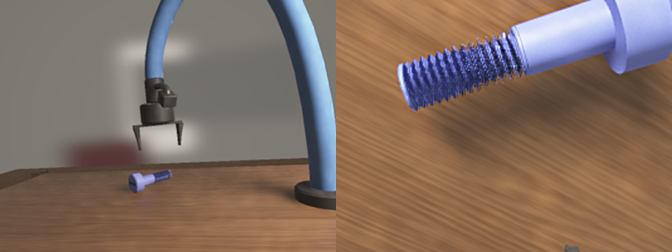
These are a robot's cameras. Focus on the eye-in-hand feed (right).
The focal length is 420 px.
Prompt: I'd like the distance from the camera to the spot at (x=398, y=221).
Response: That's 21.4 centimeters.

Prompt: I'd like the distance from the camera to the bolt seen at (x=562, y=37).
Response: That's 15.0 centimeters.

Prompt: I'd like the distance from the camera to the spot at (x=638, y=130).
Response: That's 20.5 centimeters.

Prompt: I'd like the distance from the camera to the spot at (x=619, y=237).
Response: That's 23.5 centimeters.

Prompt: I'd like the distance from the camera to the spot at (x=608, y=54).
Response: That's 16.8 centimeters.

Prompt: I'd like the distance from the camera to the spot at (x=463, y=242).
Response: That's 22.5 centimeters.

